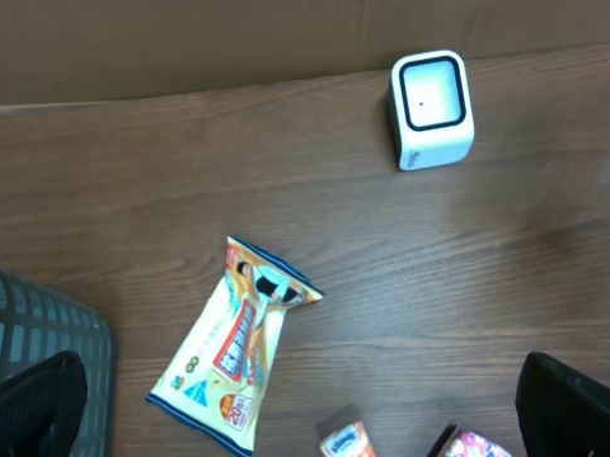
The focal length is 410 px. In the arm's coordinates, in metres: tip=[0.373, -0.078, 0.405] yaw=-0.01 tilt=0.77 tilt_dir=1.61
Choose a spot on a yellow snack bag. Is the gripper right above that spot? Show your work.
Yellow snack bag: at (209, 389)
Where the gripper would land: (309, 365)
Gap right in the picture ~ -0.113 m
Gap up in the picture ~ -0.026 m
Picture right, in the arm's axes = (cos(yaw), sin(yaw)) = (cos(-0.01), sin(-0.01)) = (1.000, -0.010)
Picture up, in the arm's axes = (-sin(yaw), cos(yaw)) = (0.010, 1.000)
Move = gap right * picture right + gap up * picture up = -0.113 * (1.000, -0.010) + (-0.026) * (0.010, 1.000) = (-0.113, -0.025) m
Target = tip + move = (0.373, -0.078) + (-0.113, -0.025) = (0.260, -0.103) m
Distance to move = sqrt((-0.113)**2 + (-0.025)**2) = 0.116 m
Lined up (within 0.02 m)? 0.116 >= 0.02, so no
